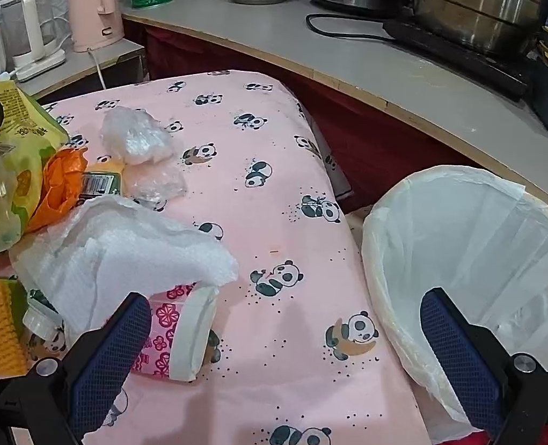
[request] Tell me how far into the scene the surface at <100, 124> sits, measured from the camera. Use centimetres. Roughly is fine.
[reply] 38 centimetres
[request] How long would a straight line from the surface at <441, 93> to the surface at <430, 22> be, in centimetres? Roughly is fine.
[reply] 19 centimetres
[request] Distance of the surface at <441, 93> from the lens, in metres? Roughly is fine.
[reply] 0.39 metres
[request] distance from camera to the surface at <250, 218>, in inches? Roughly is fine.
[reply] 11 inches
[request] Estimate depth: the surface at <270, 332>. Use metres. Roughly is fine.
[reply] 0.21 metres
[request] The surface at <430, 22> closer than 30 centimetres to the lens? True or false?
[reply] False
